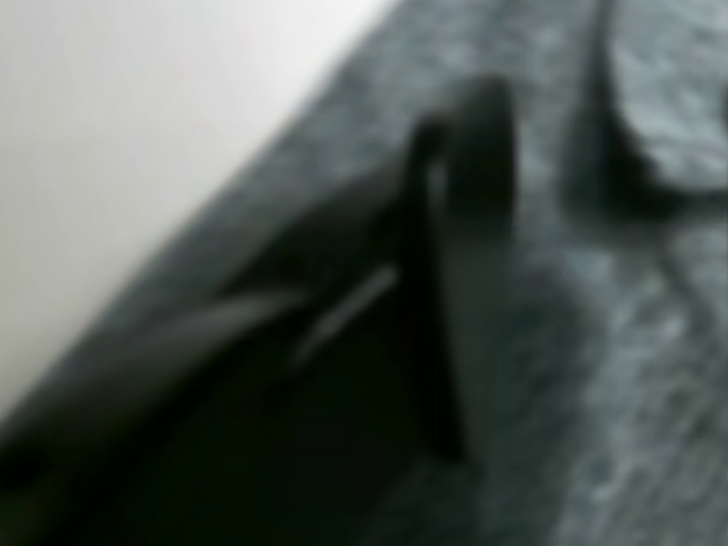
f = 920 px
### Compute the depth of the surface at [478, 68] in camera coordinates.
About 140 millimeters.

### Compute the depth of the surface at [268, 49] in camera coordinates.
About 140 millimeters.

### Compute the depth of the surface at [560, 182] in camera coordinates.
About 141 millimeters.

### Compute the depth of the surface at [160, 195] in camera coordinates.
About 137 millimeters.

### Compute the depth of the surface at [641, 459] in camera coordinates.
About 140 millimeters.

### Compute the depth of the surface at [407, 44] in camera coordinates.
About 140 millimeters.

